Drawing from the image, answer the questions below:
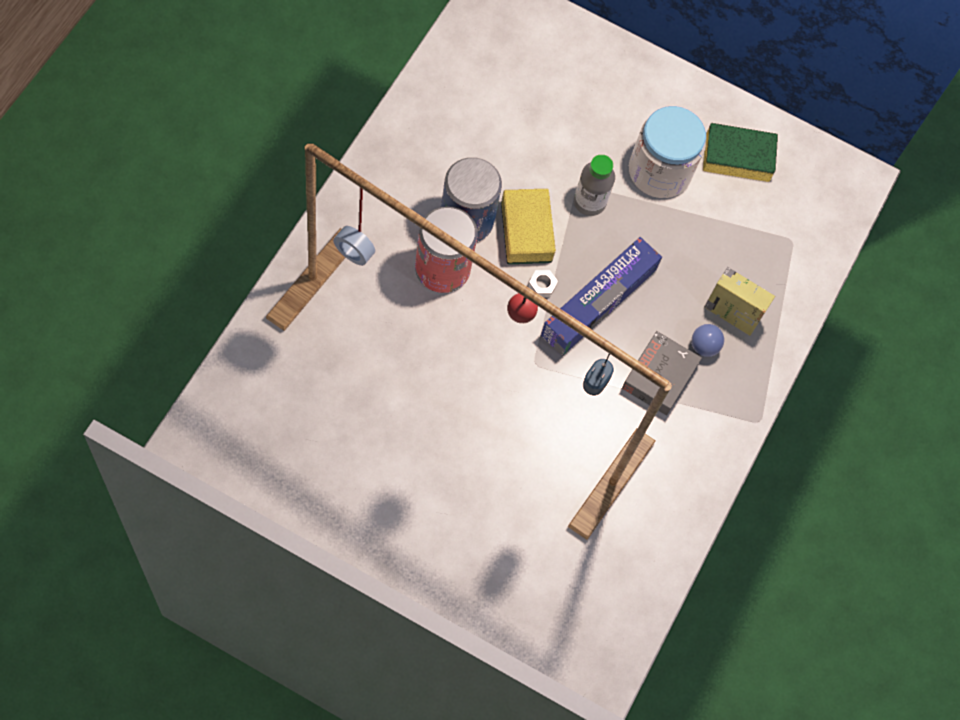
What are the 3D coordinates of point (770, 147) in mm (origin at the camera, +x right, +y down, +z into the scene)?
(400, -292, 2144)

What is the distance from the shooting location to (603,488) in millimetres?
1956

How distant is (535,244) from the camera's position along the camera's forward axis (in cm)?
205.0

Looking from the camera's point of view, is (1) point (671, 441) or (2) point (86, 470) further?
(2) point (86, 470)

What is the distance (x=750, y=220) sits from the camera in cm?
213.4

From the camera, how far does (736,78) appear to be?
2554 mm

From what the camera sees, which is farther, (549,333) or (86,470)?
(86,470)

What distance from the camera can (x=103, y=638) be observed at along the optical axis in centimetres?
253.3

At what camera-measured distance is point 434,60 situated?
2185mm

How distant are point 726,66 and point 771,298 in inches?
26.37

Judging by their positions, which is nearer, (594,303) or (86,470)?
(594,303)

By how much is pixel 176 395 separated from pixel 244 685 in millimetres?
519

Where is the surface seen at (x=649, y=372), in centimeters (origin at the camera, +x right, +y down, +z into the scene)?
(18.0, 1.3, 165.0)

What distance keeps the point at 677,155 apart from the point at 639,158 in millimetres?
62

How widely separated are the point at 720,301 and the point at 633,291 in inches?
4.61

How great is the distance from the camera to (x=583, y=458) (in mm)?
1981

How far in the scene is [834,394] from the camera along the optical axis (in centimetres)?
281.5
